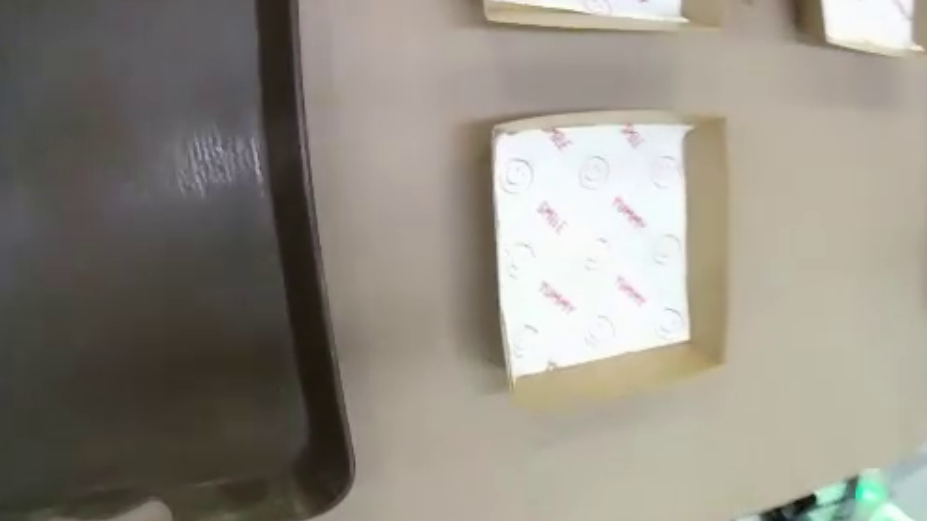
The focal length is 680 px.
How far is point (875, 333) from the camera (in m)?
0.48
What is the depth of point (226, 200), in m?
0.28
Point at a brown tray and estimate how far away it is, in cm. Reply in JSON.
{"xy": [143, 343], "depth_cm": 28.5}
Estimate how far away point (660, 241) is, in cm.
37.7
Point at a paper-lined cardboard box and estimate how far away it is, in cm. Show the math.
Pixel: (612, 202)
Opposite edges: (606, 114), (622, 393)
Span in the image = sqrt((622 - 606)**2 + (393 - 114)**2) = 279 px
Physical span ~ 15.1 cm
Depth = focal length * physical span / span in the image = 680 * 15.1 / 279 = 36.8 cm
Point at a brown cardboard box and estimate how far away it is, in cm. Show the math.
Pixel: (557, 386)
Opposite edges: (608, 111), (617, 395)
Span in the image = sqrt((617 - 608)**2 + (395 - 111)**2) = 284 px
Physical span ~ 15.2 cm
Depth = focal length * physical span / span in the image = 680 * 15.2 / 284 = 36.4 cm
